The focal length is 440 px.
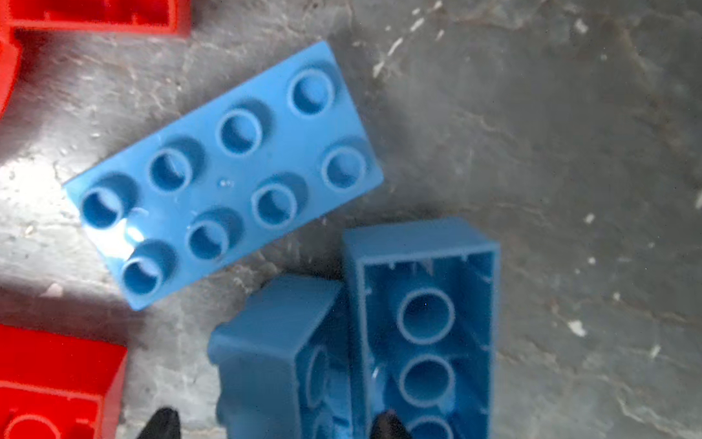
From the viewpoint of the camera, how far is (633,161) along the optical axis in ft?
0.428

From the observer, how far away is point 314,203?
0.310 feet

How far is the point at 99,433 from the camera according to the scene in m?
0.097

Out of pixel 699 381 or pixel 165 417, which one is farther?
pixel 699 381

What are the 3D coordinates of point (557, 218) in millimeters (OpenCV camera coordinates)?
(55, -1, 131)

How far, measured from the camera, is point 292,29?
0.101m

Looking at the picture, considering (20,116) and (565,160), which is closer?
(20,116)

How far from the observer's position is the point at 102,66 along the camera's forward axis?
94 millimetres

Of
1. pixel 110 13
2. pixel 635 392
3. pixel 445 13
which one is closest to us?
pixel 110 13

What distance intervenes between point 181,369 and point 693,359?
0.155m

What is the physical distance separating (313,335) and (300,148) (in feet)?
0.134

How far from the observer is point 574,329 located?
14.4cm

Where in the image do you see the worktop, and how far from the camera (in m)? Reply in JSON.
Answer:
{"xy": [690, 130], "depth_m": 0.131}

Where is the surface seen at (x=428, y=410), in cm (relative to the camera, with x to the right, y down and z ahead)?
(1.7, 4.3, 11.4)

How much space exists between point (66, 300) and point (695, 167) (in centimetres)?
17.5

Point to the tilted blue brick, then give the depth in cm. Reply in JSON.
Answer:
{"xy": [267, 364], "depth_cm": 8.8}

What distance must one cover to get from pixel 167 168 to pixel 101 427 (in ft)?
0.198

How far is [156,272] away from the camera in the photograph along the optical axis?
92 millimetres

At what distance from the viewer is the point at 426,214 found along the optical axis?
0.123 m
